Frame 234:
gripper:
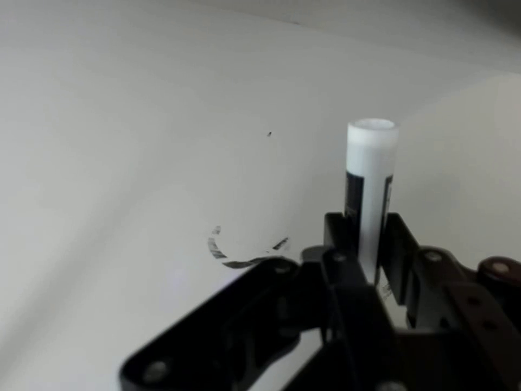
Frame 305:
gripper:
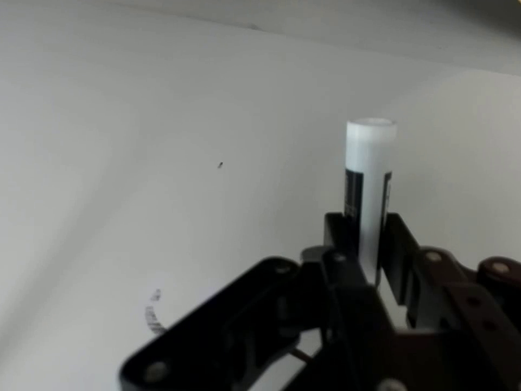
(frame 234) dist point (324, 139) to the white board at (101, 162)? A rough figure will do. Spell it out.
Seventeen centimetres
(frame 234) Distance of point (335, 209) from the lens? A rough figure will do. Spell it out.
Twenty-seven centimetres
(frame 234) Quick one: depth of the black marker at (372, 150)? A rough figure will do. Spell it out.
Fourteen centimetres
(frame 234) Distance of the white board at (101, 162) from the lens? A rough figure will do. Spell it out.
Twenty-nine centimetres
